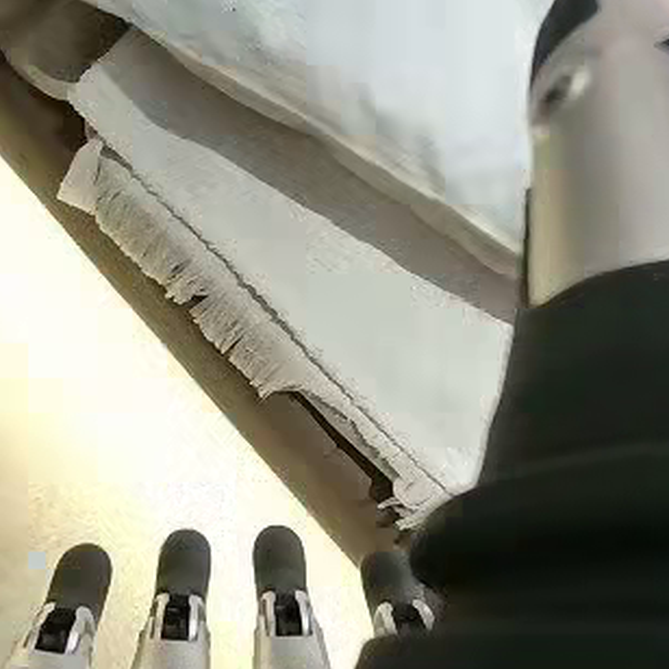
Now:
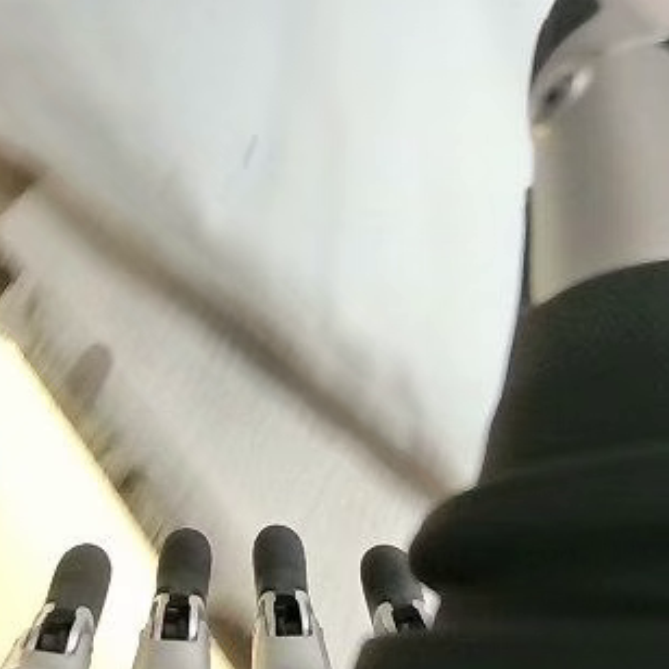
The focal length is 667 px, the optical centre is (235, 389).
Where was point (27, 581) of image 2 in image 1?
[79, 444]
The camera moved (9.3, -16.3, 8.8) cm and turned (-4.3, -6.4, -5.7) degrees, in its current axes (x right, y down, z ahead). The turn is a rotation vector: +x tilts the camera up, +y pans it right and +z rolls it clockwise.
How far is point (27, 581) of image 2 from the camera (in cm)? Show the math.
Match in image 1: (79, 444)
Lens distortion: small
Without the rotation = (79, 444) rotated by (4.3, 6.4, 5.7) degrees = (154, 382)
Disparity in y = 382 - 581 = -199 px
Pixels from centre = 382 - 389 = -7 px
Depth = (focal length × move down - pixels from centre × move ahead) / disparity = (667 × (-16.3) - (-7) × 8.8) / (-199) = (-10872.1 - (-61.6)) / (-199) = -10810.5 / (-199) = 54.3 cm
